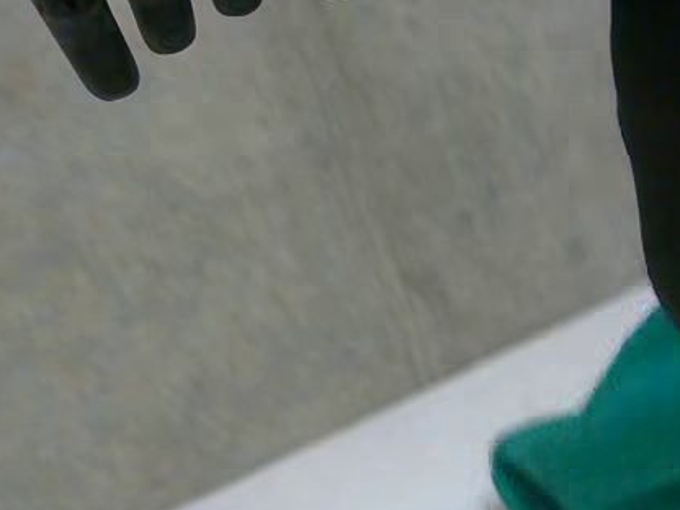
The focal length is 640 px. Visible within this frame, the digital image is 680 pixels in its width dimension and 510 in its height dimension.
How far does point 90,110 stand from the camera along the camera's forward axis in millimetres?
564

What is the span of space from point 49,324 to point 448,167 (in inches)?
15.86

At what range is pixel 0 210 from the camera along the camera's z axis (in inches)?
21.71

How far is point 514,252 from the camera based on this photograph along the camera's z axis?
67.7 cm

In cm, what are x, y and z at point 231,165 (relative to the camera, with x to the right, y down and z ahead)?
(-10.0, -8.3, 59.7)

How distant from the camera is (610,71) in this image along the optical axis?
0.695 meters

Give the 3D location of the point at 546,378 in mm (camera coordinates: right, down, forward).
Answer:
(193, 115, 595)

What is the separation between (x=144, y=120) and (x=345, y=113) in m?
0.187

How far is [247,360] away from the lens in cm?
61.1

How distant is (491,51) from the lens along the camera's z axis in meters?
0.657

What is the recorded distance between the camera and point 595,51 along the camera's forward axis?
0.689 meters

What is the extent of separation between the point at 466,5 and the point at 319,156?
221 millimetres

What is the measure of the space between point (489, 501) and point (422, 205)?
0.295 m

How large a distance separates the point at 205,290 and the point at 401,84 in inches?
10.91

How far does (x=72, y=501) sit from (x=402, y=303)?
0.352 meters

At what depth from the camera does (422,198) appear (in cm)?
64.7

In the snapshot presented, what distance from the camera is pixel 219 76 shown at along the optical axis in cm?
59.0

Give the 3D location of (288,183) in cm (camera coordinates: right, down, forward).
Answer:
(-4.8, -6.8, 61.2)
